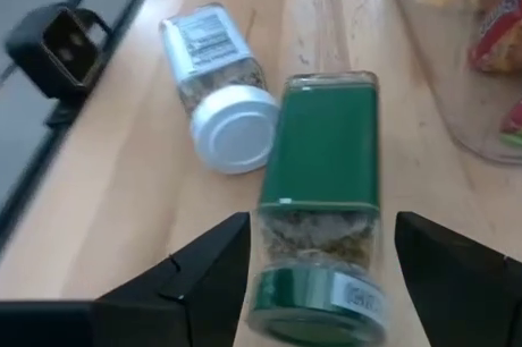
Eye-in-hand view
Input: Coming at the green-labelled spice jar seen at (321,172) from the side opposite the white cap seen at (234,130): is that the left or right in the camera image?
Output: right
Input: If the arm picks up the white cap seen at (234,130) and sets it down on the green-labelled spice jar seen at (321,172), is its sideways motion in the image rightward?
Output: yes
